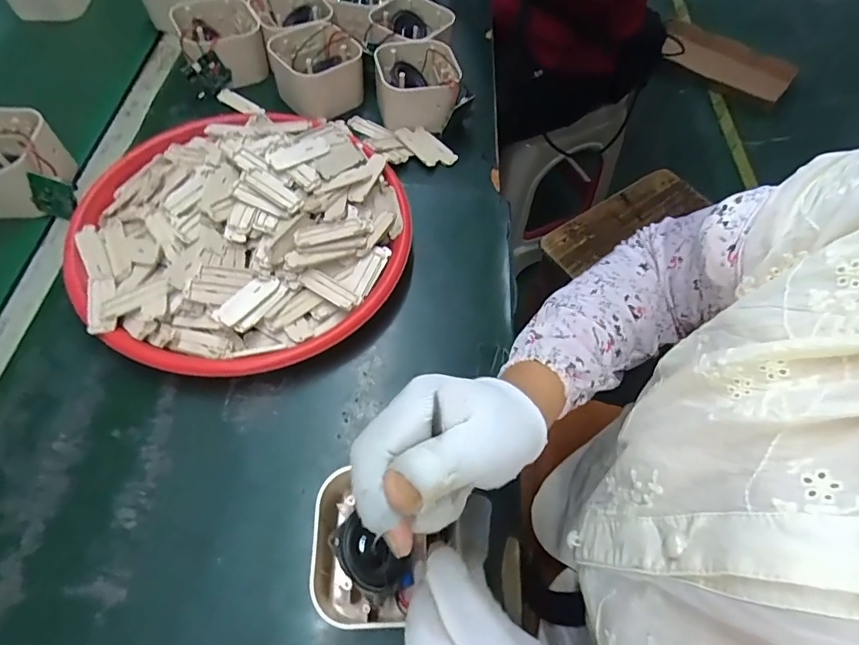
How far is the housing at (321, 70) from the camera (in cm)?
54.7
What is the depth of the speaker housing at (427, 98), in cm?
53.0
